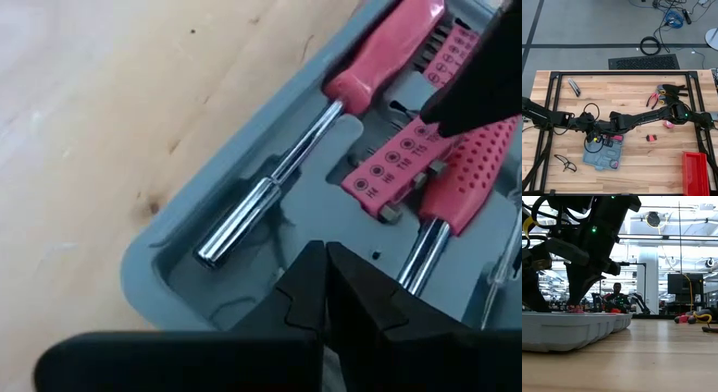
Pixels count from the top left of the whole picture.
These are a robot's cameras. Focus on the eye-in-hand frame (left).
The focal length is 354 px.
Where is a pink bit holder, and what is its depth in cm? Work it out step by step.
Pixel: (390, 169)
Edges: (387, 142), (416, 174)
Size in pixels = √((416 - 387)² + (174 - 142)²) = 43 px
Real size ≈ 1.6 cm
Distance = focal length · real size / size in pixels = 354 · 1.6 / 43 = 13.2 cm
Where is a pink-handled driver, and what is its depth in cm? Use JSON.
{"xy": [298, 152], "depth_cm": 12.2}
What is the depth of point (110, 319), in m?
0.10
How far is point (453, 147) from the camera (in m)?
0.14
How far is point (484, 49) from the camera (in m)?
0.10
